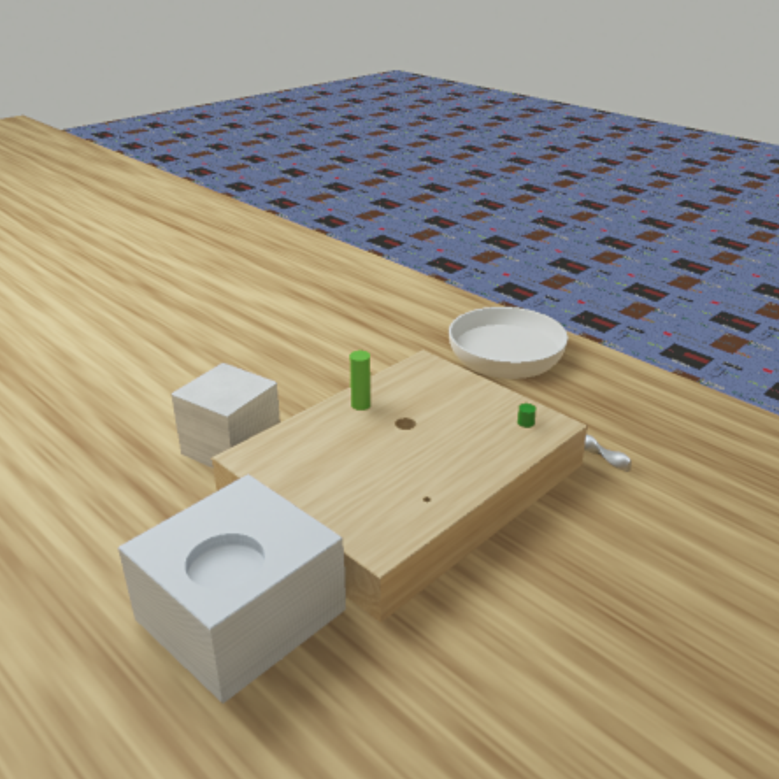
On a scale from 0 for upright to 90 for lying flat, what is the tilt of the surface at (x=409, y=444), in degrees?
90°
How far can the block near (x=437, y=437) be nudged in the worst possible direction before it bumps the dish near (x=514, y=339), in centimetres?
3cm
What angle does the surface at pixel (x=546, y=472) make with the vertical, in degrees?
0°
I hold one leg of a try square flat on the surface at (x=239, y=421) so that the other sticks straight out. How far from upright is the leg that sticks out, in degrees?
89°
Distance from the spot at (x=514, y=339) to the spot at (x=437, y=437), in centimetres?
17cm
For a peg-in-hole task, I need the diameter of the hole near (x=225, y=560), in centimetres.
3cm
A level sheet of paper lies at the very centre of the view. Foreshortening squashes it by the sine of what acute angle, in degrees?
32°
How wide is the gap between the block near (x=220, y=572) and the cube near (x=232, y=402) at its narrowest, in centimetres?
6cm
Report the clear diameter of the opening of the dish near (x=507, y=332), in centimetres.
8cm
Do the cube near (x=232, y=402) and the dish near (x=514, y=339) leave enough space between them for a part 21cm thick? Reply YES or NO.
NO
